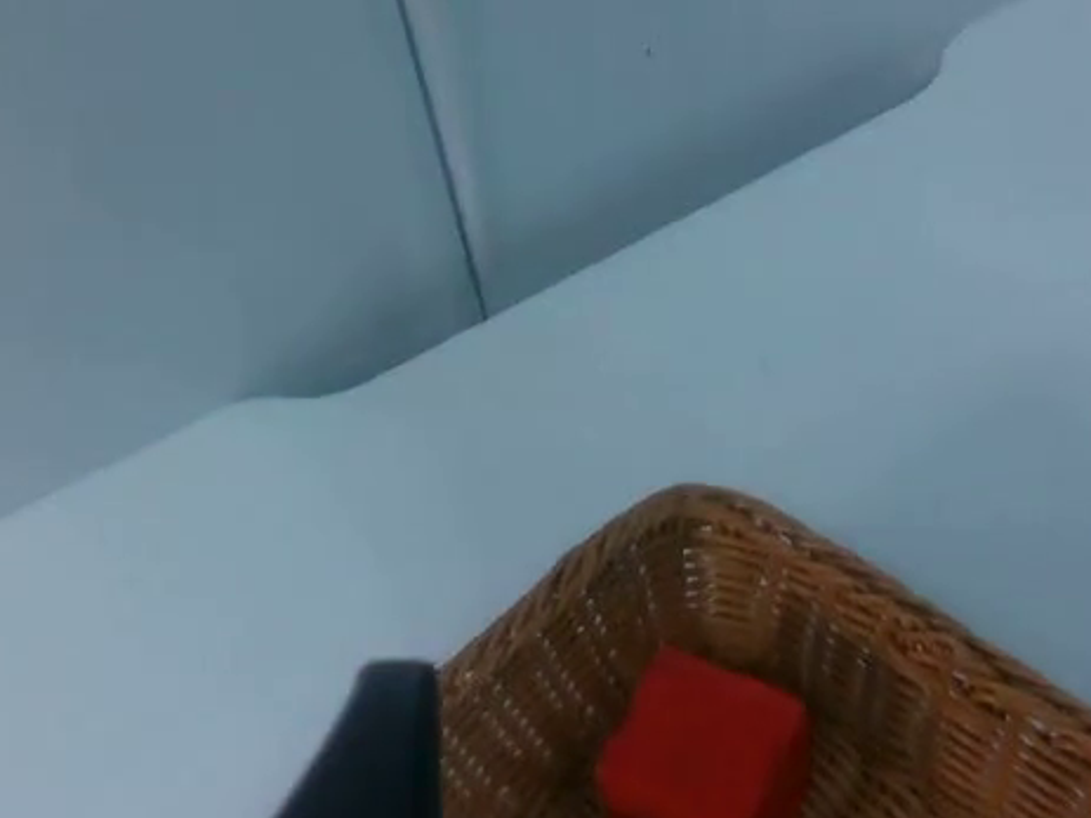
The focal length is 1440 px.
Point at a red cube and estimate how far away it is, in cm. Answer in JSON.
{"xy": [701, 762], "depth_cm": 44.4}
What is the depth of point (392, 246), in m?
0.68
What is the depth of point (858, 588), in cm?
47.6
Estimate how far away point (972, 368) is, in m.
0.62
